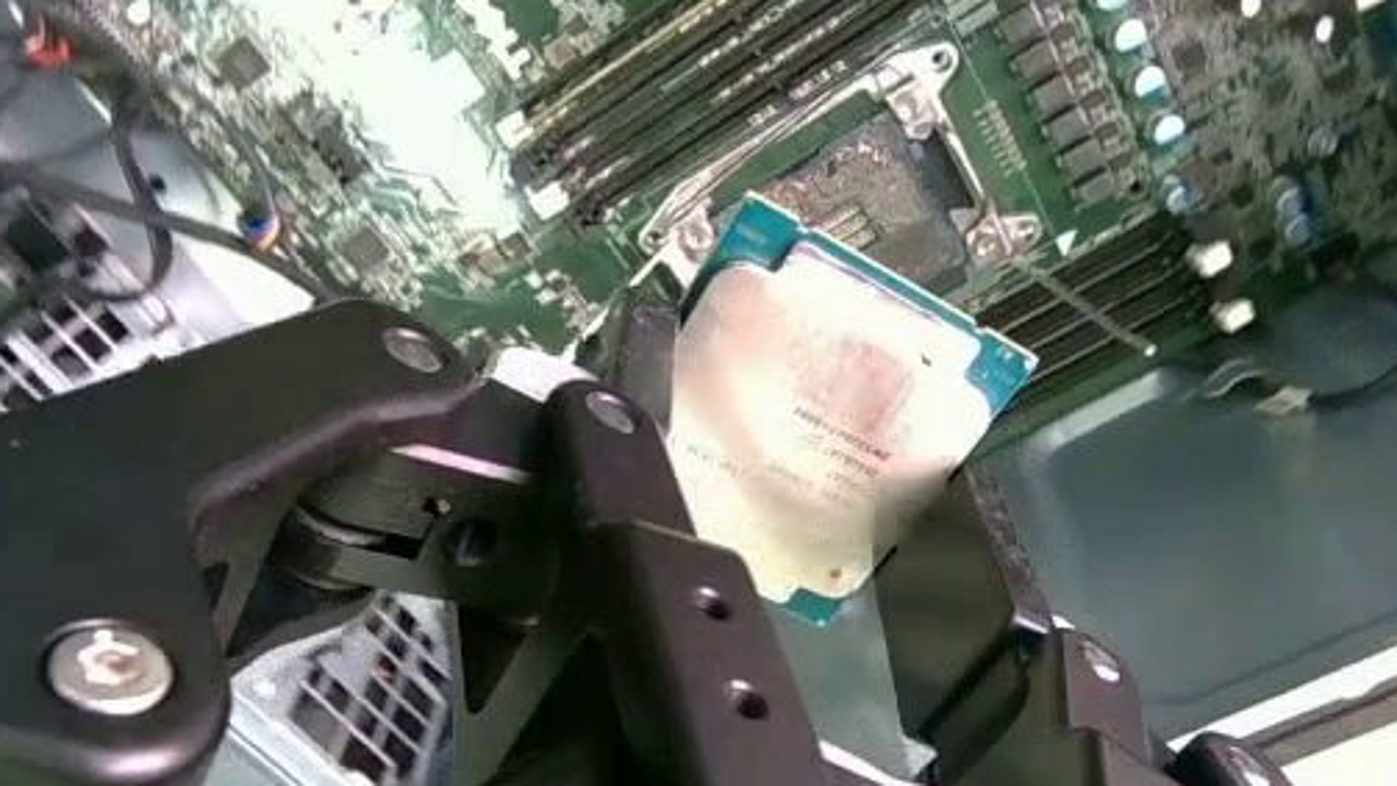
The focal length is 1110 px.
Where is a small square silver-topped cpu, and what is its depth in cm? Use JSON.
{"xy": [840, 412], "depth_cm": 14.8}
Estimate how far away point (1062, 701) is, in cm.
11.5
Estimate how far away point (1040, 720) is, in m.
0.115
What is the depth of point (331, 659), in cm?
36.1
